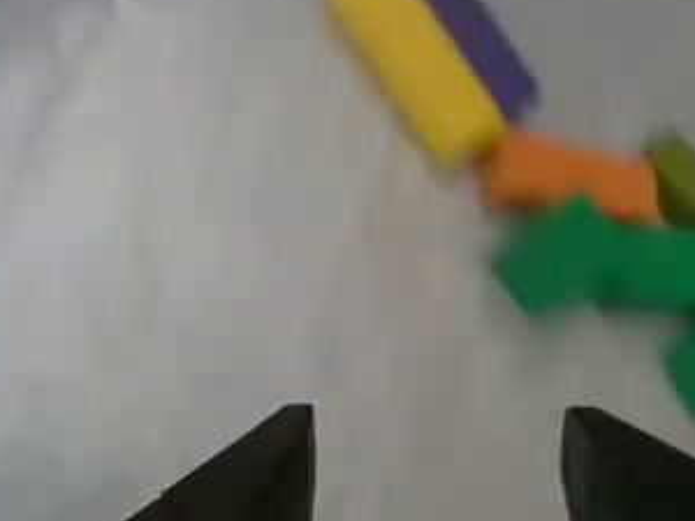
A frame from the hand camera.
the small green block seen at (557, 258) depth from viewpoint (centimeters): 24.7
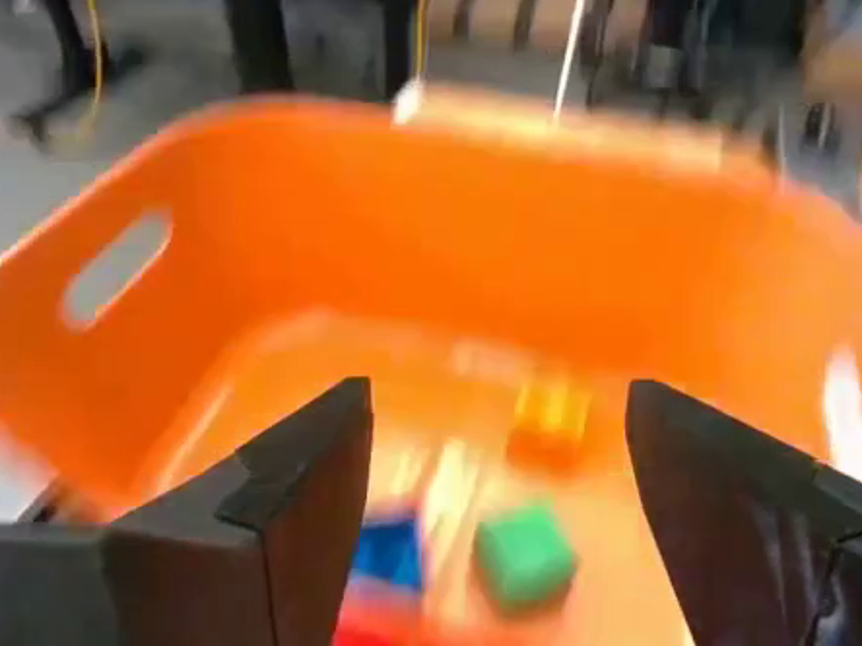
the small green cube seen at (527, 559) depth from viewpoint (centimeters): 22.0
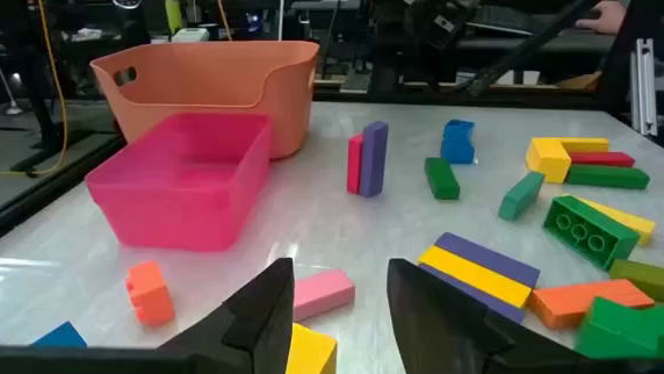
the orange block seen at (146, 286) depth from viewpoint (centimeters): 25.1
